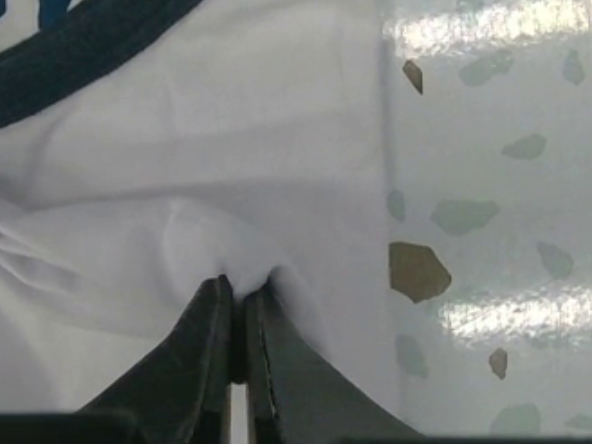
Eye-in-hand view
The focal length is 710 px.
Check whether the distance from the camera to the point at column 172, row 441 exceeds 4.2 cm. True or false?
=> True
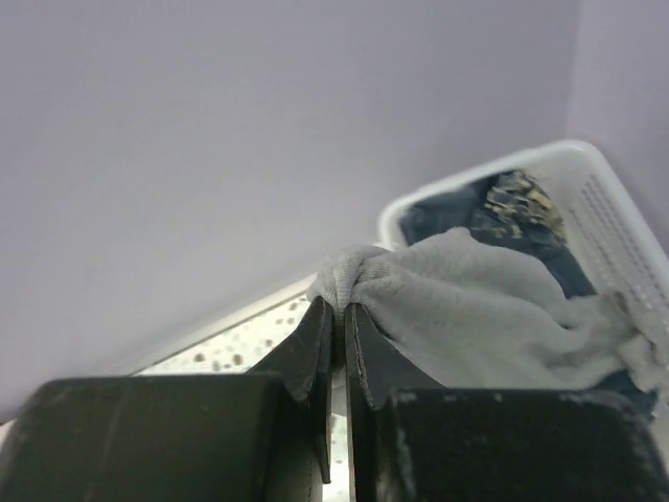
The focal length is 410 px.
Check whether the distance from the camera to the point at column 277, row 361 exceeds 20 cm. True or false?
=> False
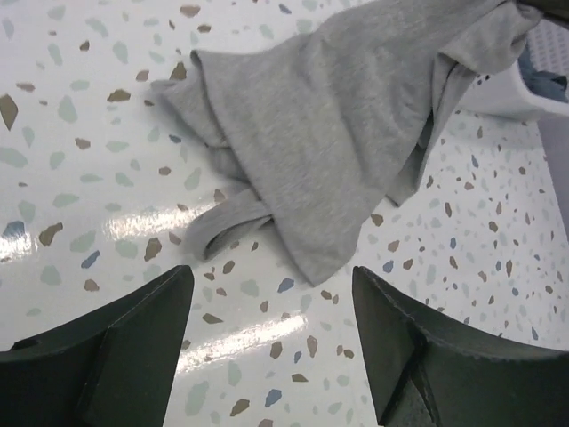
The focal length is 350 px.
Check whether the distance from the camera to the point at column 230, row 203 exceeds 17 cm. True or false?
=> True
